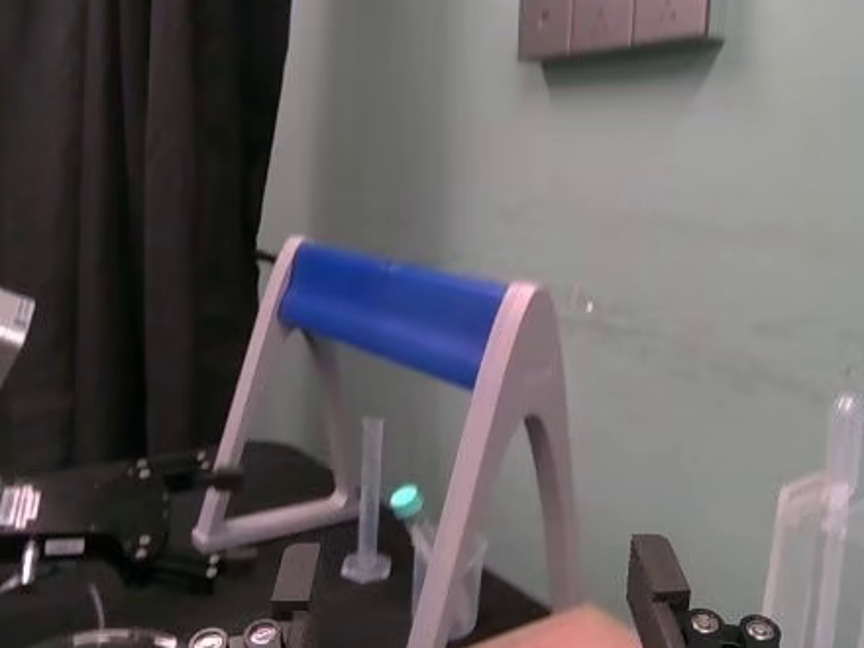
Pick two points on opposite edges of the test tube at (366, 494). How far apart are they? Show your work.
Real size: about 13.9 cm
Edges: (366, 417), (366, 582)
Size in the image = 582 - 417 = 165 px
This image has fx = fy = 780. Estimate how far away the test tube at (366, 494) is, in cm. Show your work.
Distance = focal length * real size / size in the image = 780 * 13.9 / 165 = 65.7 cm
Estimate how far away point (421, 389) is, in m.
1.204
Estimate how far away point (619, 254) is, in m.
0.883
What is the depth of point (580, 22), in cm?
86.8
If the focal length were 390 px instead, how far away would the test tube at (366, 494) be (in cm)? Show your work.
Distance = focal length * real size / size in the image = 390 * 13.9 / 165 = 32.9 cm
